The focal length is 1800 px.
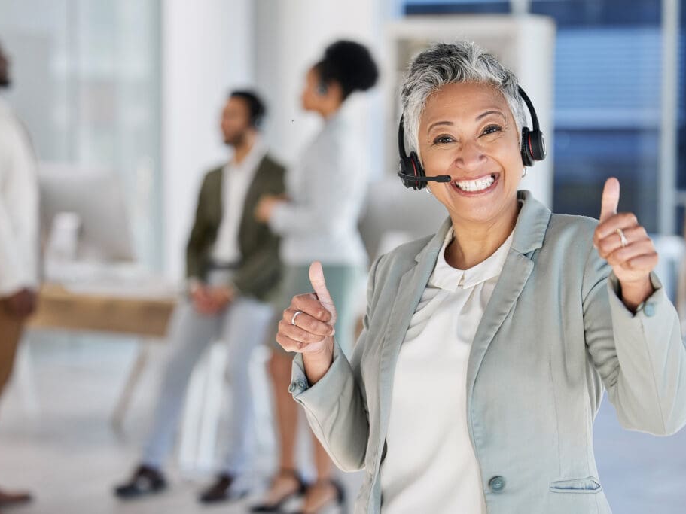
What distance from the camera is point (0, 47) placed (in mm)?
6715

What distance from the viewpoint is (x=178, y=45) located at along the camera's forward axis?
1422 centimetres

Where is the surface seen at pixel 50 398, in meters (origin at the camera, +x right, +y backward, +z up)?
(-1.68, -10.30, -0.81)

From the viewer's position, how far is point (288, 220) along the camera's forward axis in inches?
242

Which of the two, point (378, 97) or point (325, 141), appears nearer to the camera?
point (325, 141)

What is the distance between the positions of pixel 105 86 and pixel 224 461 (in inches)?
258

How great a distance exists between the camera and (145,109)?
14049 millimetres

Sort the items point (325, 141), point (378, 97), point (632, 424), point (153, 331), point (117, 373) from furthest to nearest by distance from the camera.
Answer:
point (378, 97) > point (117, 373) > point (153, 331) > point (325, 141) > point (632, 424)

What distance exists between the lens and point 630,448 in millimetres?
8071

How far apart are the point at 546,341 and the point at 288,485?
14.7ft

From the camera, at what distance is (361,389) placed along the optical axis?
2.69m

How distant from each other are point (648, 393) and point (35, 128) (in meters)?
10.1

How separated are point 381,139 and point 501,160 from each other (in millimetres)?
13041

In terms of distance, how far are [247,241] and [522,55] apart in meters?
5.85

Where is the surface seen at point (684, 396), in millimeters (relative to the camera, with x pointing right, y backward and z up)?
(410, -2164, -168)

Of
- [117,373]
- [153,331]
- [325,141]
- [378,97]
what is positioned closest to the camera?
[325,141]

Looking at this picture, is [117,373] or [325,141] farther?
[117,373]

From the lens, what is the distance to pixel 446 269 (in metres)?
2.62

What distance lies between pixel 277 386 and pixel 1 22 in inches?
206

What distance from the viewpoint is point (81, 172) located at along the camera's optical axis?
7808 millimetres

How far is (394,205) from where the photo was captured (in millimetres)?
6971

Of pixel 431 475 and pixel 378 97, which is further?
pixel 378 97

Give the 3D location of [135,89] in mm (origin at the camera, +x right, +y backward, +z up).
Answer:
(-1602, -13847, 1289)
